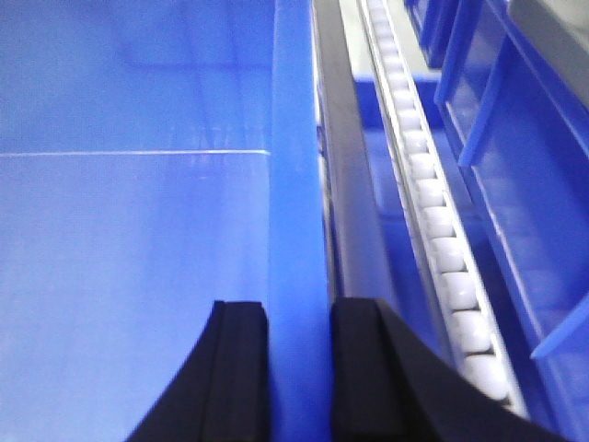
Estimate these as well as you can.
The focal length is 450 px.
- Need the farther of pixel (445, 414) and pixel (372, 52) from the camera.
- Pixel (372, 52).
- What's the length of the vector from pixel (51, 253) to pixel (372, 52)?
- 49.3 centimetres.
- Work out which of pixel (274, 257) and pixel (49, 98) is closer to the camera.
- Pixel (274, 257).
- Work out how far pixel (248, 58) is from the camera's viewpoint.
- 27.1 centimetres.
- Farther one, pixel (51, 253) or pixel (302, 212)?
- Pixel (51, 253).
